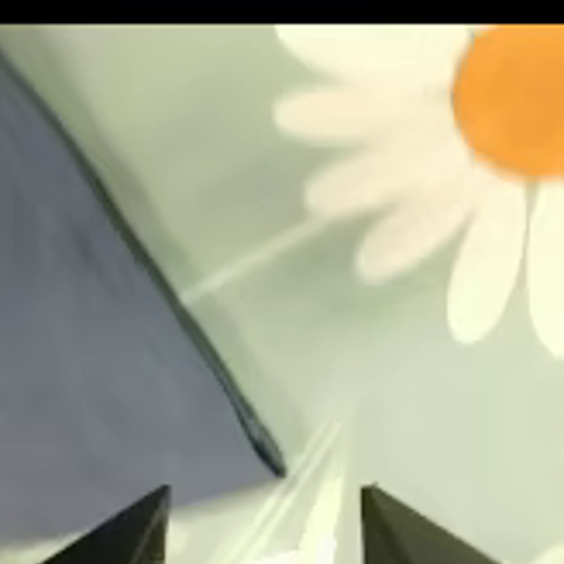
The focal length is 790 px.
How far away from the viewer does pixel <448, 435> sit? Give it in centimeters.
Its depth is about 22.0 centimeters.
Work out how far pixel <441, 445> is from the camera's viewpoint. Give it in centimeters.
22.2 centimeters from the camera.
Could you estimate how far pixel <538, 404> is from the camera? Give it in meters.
Estimated at 0.206 meters.
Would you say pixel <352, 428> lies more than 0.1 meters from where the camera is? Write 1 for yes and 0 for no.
1
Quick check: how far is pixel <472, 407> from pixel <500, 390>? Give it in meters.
Close to 0.009 meters.
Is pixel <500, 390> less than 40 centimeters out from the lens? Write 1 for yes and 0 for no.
1
